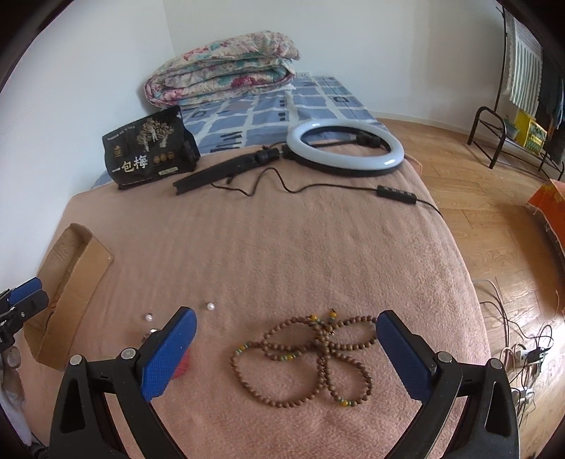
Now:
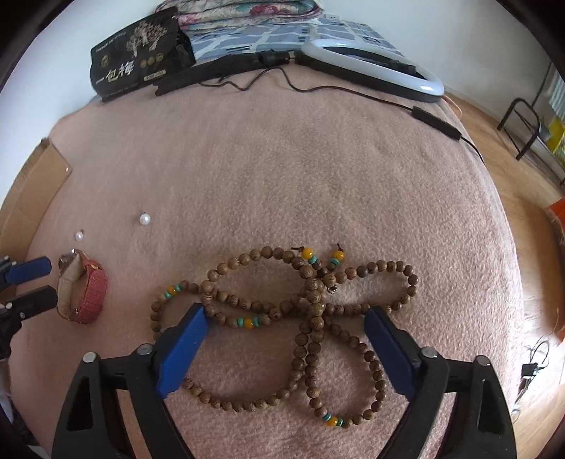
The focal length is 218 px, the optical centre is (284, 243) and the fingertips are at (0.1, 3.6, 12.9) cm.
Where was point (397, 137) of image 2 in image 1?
[365, 222]
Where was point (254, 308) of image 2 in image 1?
[292, 348]
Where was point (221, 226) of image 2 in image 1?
[264, 307]
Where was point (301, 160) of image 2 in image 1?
[304, 258]
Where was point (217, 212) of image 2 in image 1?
[260, 299]
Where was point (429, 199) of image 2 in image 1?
[387, 266]
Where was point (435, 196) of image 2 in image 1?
[391, 263]
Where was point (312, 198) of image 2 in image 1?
[315, 284]
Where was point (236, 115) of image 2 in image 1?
[252, 222]
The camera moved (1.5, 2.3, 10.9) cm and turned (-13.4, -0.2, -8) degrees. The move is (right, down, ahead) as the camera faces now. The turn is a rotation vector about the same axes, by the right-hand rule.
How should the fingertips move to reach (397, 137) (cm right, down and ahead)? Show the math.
In image 1: (365, 222)
Lens distortion: too large to triangulate
Depth by eye: about 17.5 cm
Right of the camera: about 11.2 cm
Down from the camera: about -10.5 cm
From the fingertips = (right, down, depth) - fingertips = (11.2, -10.5, 17.5) - (0.1, 3.6, 12.9) = (11.1, -14.1, 4.6) cm
Would the fingertips close on that exact spot? no
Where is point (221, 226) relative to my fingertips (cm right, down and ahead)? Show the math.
In image 1: (264, 307)
Lens distortion: small
With the camera's turn undone = (264, 307) rotated by (13.4, 0.2, 8) degrees = (261, 251)
Parallax in x = 261 - 221 = 40 px
Pixels from centre = 261 - 284 = -23 px
Depth = (focal length * move right - pixels from centre * move ahead) / parallax = (218 * 1.5 - (-23) * 10.9) / 40 = (327 - (-250.7)) / 40 = 577.7 / 40 = 14.4 cm
Right of the camera: about -4.3 cm
Down from the camera: about -1.2 cm
From the fingertips = (right, down, depth) - fingertips = (-4.3, -1.2, 14.4) - (0.1, 3.6, 12.9) = (-4.4, -4.8, 1.5) cm
Would the fingertips close on that exact spot? no
